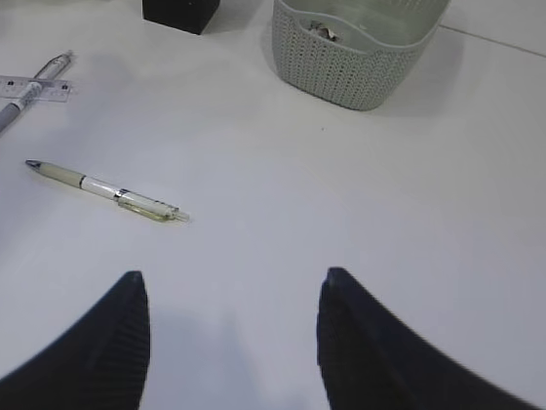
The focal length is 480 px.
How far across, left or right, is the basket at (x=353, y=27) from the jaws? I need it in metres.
right 0.113 m
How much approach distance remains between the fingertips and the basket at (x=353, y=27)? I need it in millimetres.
337 mm
